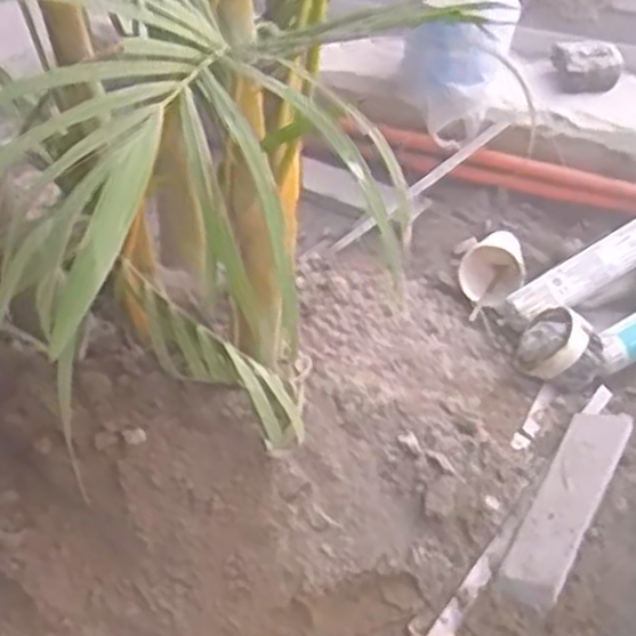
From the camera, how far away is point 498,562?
2.709ft

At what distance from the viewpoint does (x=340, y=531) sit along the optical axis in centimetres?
79.0

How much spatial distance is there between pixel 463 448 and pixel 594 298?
31.9 centimetres

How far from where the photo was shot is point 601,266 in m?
1.07

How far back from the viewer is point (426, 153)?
1.31m

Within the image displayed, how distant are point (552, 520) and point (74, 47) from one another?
22.86 inches

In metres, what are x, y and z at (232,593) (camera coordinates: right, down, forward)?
(-0.071, 0.229, 0.725)

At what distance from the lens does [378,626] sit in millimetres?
788

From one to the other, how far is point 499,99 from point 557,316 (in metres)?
0.38

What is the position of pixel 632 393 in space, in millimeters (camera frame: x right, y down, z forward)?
(368, 90, 1039)

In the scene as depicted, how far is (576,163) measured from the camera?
126.2 centimetres

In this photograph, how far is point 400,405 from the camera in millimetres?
881

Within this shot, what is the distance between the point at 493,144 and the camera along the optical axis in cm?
129.3

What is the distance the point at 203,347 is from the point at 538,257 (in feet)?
2.08

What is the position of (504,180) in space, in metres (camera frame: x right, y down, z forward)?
(0.263, -0.190, 1.283)

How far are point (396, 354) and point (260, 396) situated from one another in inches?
9.85

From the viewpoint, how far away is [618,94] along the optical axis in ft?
4.35

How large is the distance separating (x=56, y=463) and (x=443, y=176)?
2.504 ft
